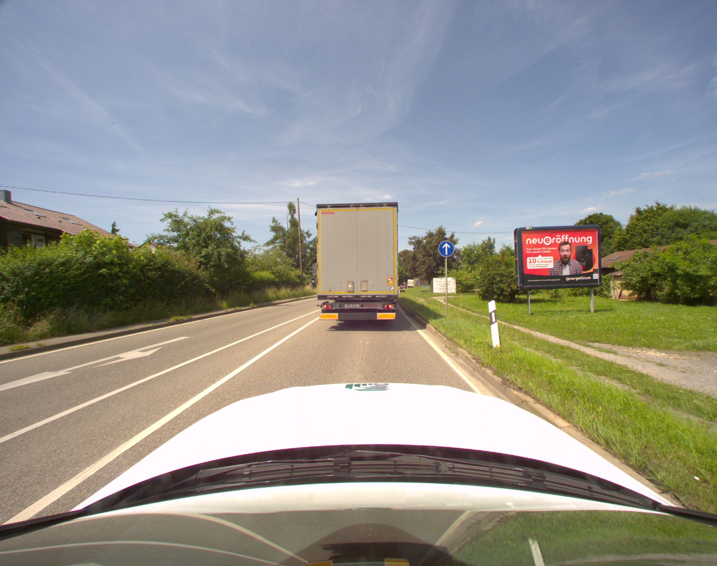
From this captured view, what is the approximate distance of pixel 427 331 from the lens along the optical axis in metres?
8.32

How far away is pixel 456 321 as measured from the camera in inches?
323

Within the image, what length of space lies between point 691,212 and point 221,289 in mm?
54385

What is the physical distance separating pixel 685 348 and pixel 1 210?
41.7 metres

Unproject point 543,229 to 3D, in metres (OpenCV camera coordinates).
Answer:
(8.27, -2.37, 12.29)

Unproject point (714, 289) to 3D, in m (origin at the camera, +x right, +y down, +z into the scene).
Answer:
(16.69, 0.38, 12.78)

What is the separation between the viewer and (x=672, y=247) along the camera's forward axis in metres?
14.9

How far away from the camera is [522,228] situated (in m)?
12.3

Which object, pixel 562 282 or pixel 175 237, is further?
pixel 175 237

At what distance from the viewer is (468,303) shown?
62.7 ft

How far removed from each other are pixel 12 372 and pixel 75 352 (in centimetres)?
139

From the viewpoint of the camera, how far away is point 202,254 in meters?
15.1

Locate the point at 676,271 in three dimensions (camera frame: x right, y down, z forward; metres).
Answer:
(15.39, -0.50, 13.18)

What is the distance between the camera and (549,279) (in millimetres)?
12369

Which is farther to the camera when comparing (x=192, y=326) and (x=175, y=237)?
(x=175, y=237)

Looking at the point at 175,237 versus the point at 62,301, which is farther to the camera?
the point at 175,237

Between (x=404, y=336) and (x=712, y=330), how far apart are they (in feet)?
30.8

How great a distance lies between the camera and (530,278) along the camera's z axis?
40.5ft

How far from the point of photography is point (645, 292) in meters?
17.6

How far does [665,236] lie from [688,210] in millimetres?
3896

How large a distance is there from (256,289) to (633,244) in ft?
169

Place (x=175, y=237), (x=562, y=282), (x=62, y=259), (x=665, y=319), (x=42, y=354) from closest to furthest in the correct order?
(x=42, y=354) → (x=62, y=259) → (x=665, y=319) → (x=562, y=282) → (x=175, y=237)

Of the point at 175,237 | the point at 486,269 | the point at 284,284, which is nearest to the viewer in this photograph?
the point at 175,237
